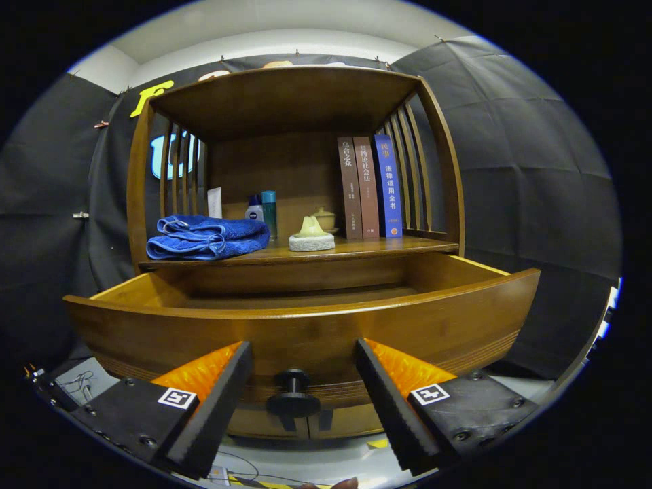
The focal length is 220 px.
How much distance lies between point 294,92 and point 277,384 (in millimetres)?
547

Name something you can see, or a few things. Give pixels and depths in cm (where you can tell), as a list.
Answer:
- drawer (299,326): 13.7 cm
- nubby cloth towel (206,238)
- knob (293,394)

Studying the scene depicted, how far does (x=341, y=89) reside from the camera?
35.8 centimetres

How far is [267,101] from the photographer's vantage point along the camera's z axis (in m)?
0.386

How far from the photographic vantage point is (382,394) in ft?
0.262

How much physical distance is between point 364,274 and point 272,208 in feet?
0.967

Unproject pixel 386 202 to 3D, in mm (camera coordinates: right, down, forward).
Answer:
(132, -106, 467)

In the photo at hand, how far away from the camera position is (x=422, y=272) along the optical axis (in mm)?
395

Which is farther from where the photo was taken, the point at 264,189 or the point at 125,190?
the point at 125,190

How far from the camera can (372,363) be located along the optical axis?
0.106 meters

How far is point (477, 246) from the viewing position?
2.550 feet

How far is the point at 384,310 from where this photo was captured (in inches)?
5.63

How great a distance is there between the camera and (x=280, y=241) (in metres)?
0.506

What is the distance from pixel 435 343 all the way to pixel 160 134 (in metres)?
1.400

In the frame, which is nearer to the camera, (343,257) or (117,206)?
(343,257)

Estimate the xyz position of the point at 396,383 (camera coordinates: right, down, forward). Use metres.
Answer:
(0.036, 0.075, 0.083)

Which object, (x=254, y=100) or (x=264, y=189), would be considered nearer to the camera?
(x=254, y=100)

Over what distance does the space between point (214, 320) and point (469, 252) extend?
3.205 feet
